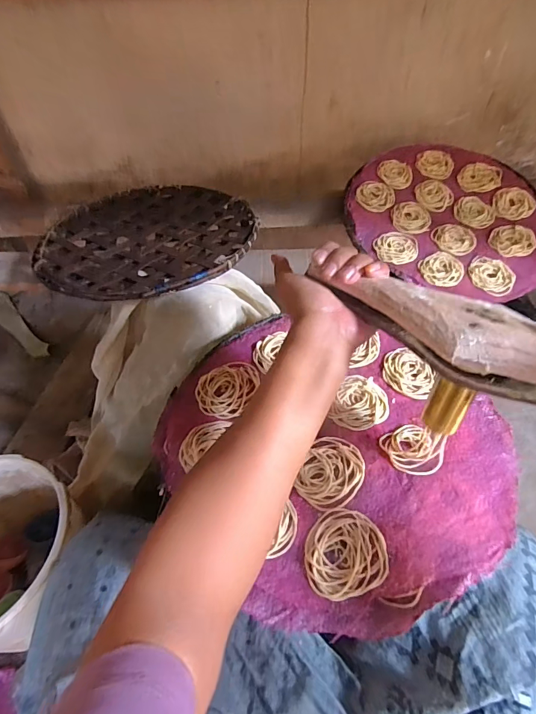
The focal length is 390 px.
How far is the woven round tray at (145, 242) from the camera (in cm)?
63.1
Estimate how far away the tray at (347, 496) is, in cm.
41.7
